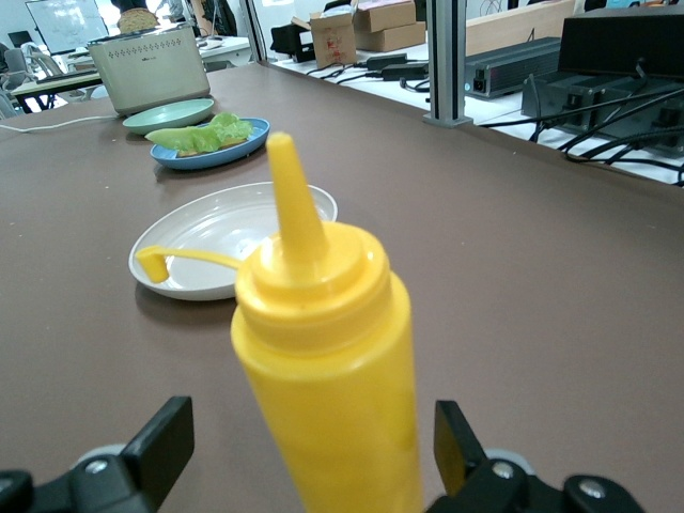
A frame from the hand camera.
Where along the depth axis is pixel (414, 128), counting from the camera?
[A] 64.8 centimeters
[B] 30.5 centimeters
A
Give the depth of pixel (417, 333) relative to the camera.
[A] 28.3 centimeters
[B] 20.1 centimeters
A
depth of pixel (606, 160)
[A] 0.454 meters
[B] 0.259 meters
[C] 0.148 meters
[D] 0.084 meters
A
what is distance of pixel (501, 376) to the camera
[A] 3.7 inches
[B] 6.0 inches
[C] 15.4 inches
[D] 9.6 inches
D
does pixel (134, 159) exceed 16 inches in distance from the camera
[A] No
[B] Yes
B
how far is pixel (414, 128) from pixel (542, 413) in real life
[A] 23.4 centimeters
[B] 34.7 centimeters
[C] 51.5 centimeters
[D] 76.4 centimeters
C
